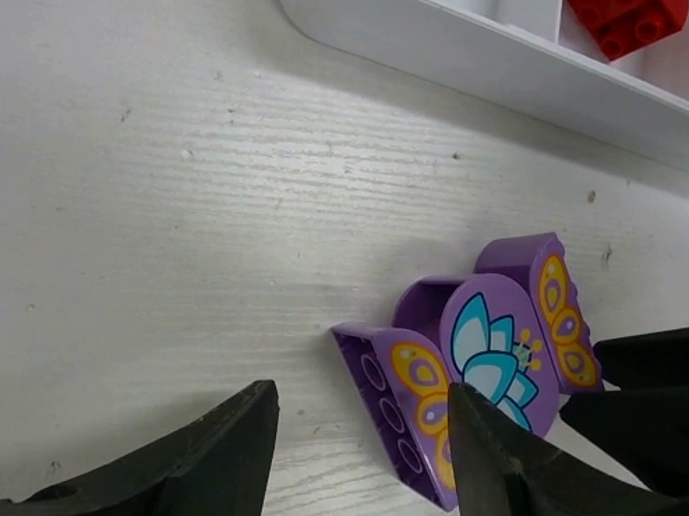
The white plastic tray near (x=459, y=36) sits 4.1 inches from the gripper's fingertips.
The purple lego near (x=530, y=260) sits 2.8 inches from the gripper's fingertips.
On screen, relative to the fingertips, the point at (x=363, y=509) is lower.
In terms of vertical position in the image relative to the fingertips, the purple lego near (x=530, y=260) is further up.
